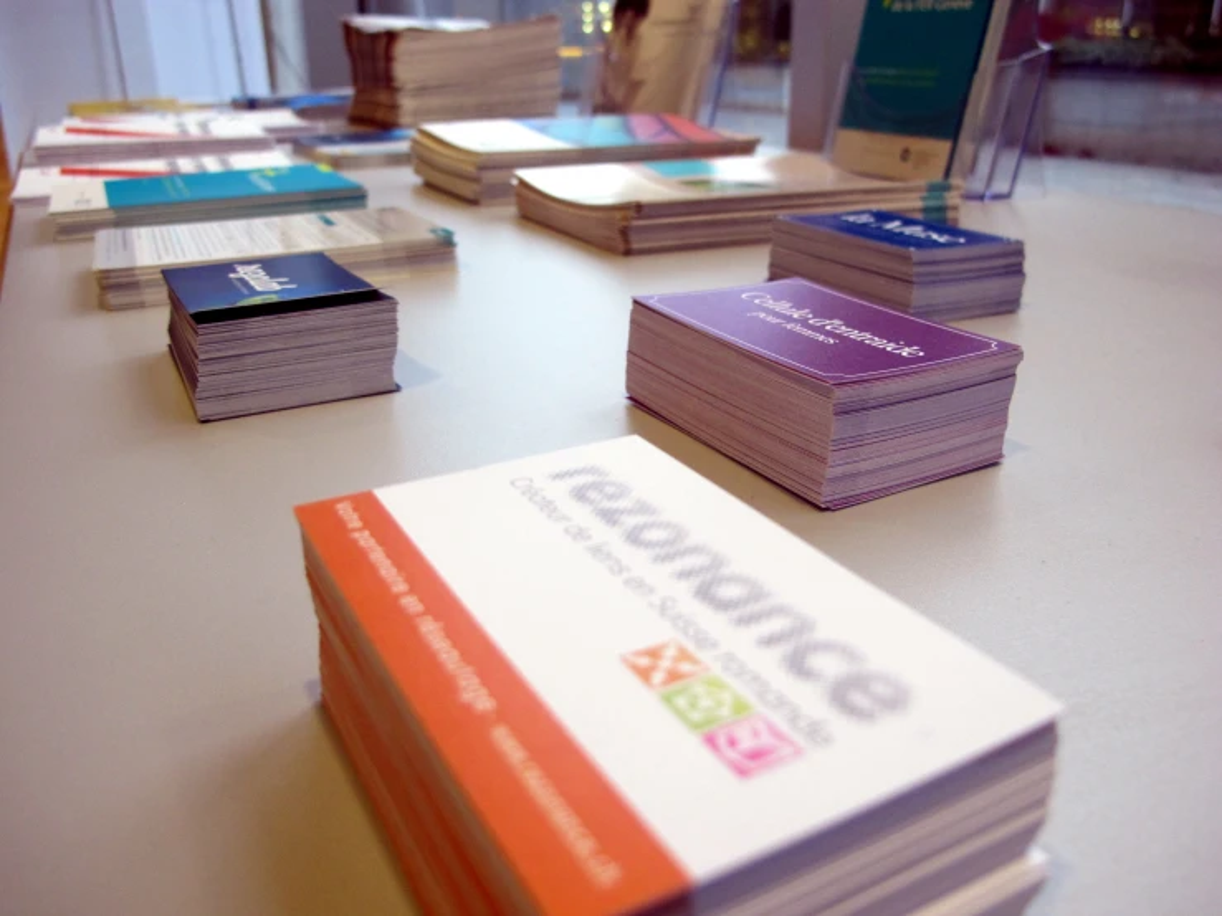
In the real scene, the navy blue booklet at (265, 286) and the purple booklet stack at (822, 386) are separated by 178 mm, point to point.
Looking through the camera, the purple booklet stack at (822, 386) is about 366 mm away.
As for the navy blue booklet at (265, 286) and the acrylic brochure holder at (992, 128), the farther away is the acrylic brochure holder.
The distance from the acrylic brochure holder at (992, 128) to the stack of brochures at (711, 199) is 197 mm.
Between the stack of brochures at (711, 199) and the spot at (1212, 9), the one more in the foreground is the stack of brochures at (711, 199).
